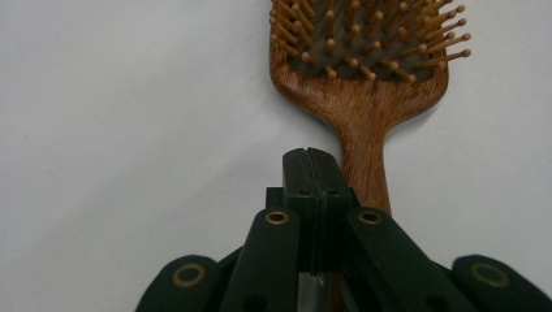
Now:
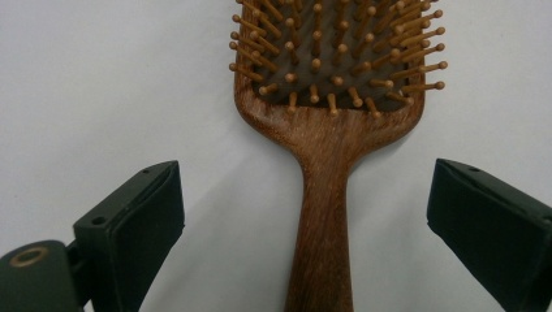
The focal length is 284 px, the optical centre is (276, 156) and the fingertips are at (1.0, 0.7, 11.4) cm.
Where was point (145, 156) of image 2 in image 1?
[179, 133]
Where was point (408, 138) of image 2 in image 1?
[434, 111]
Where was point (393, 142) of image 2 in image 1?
[423, 112]
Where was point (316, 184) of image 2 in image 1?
[355, 147]
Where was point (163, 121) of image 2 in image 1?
[197, 101]
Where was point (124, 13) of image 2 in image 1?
[156, 7]
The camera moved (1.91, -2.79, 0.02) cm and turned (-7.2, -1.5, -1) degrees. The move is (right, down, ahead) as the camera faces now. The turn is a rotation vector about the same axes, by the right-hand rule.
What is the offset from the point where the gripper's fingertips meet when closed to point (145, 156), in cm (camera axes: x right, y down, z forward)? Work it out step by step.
Same point in image 1: (179, 133)
Lens distortion: small
Corrected for the turn = (179, 133) rotated by (7.2, 1.5, 1) degrees = (186, 95)
Shift in y = 95 - 156 = -61 px
Pixels from centre = 95 - 156 = -61 px
Depth = (focal length * move down - pixels from centre * move ahead) / shift = (284 * (-2.79) - (-61) * 0.02) / (-61) = (-792.36 - (-1.22)) / (-61) = -791.14 / (-61) = 13.0 cm
Right of the camera = (x - centre x) * depth / focal length = (145 - 276) * 13.0 / 284 = -6.0 cm
Down from the camera = (y - centre y) * depth / focal length = (156 - 156) * 13.0 / 284 = 0.0 cm
From the fingertips = (right, down, depth) - fingertips = (-6.0, 0.0, 13.0) - (1.0, 0.7, 11.4) = (-7.0, -0.7, 1.6) cm
Would closing now pinch that exact spot? no
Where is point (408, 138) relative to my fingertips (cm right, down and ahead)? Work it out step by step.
Same point in image 1: (434, 111)
Lens distortion: small
Corrected for the turn = (434, 111) rotated by (7.2, 1.5, 1) degrees = (450, 75)
Shift in y = 75 - 138 = -63 px
Pixels from centre = 75 - 156 = -81 px
Depth = (focal length * move down - pixels from centre * move ahead) / shift = (284 * (-2.79) - (-81) * 0.02) / (-63) = (-792.36 - (-1.62)) / (-63) = -790.74 / (-63) = 12.6 cm
Right of the camera = (x - centre x) * depth / focal length = (408 - 276) * 12.6 / 284 = 5.9 cm
Down from the camera = (y - centre y) * depth / focal length = (138 - 156) * 12.6 / 284 = -0.8 cm
From the fingertips = (right, down, depth) - fingertips = (5.9, -0.8, 12.6) - (1.0, 0.7, 11.4) = (4.9, -1.5, 1.2) cm
Would closing now pinch that exact spot? no
